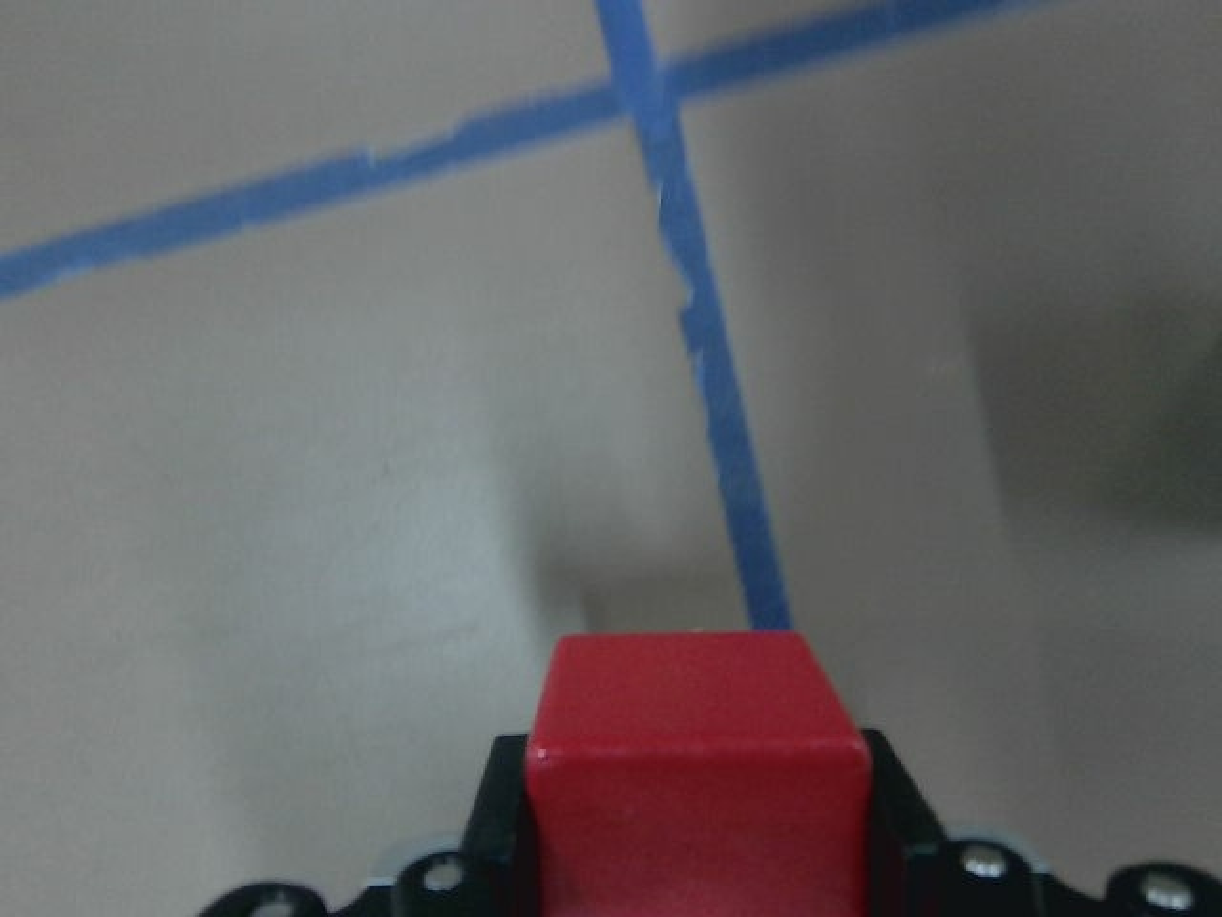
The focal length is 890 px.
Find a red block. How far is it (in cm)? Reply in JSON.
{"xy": [697, 763], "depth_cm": 12.5}
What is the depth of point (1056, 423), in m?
0.19
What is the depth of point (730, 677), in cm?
14.6
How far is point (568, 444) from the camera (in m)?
0.19
